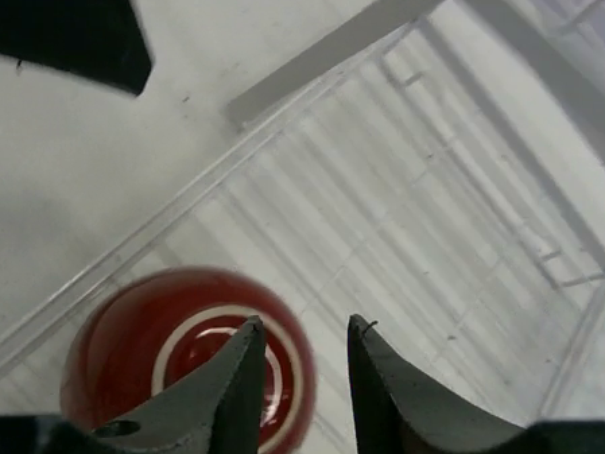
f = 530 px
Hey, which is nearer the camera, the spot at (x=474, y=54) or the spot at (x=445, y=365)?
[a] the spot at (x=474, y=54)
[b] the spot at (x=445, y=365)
b

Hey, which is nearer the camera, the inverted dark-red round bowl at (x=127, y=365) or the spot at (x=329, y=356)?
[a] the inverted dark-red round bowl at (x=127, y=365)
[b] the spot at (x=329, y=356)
a

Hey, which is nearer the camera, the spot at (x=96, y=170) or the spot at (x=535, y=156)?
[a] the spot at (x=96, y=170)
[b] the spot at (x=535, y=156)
a

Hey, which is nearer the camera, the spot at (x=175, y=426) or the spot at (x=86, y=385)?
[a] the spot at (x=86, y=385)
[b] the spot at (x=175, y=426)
b

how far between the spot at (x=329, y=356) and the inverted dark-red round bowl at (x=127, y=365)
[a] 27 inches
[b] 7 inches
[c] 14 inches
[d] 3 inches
b

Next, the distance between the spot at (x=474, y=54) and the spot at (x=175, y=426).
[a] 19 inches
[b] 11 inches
a

